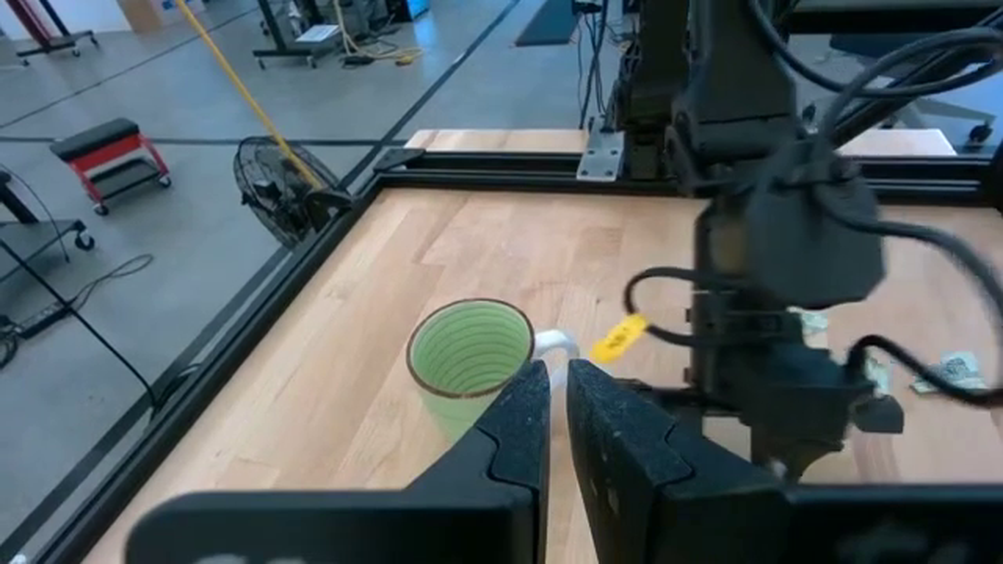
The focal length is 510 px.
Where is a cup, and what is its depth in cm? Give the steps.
Location: (475, 342)
Opposite edges: (420, 392), (527, 320)
Size in pixels = √((527 - 420)² + (392 - 320)²) = 129 px
True size ≈ 8.8 cm
Depth = focal length × true size / size in pixels = 510 × 8.8 / 129 = 34.8 cm
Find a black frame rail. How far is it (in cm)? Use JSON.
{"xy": [914, 180], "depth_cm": 56.5}
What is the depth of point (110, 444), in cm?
161.7
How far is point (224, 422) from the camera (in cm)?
45.7
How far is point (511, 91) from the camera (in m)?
3.411
